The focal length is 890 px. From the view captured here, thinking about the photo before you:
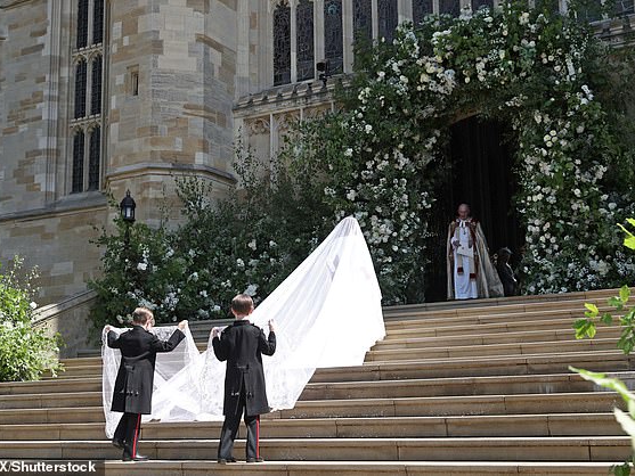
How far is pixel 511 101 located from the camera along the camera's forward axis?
42.8 ft

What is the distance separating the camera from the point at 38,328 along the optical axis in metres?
12.4

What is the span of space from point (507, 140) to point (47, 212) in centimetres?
954

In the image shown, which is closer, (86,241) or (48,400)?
(48,400)

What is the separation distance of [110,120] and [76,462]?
31.6 ft

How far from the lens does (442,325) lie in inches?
395

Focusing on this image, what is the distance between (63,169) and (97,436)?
1127cm

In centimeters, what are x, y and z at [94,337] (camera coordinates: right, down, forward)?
(-339, 152, 1346)

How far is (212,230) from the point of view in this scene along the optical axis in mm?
14414

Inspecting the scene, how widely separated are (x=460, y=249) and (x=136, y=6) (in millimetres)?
7630

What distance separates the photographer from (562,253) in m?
12.0

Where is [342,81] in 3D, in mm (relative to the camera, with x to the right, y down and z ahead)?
(438, -2734, 15436)

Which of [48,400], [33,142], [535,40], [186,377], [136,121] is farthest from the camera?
[33,142]

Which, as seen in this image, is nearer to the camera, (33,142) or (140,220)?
(140,220)

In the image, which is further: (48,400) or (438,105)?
(438,105)

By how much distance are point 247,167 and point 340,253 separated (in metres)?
6.68

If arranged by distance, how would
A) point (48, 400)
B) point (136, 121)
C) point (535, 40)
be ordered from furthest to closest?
point (136, 121), point (535, 40), point (48, 400)

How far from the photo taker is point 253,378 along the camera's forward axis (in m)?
6.56

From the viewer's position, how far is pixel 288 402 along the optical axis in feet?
23.8

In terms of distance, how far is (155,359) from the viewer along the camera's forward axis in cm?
761

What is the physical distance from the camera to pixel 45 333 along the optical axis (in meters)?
12.7

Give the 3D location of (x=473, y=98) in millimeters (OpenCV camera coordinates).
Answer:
(2425, -2168, 13731)

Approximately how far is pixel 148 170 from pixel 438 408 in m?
9.47
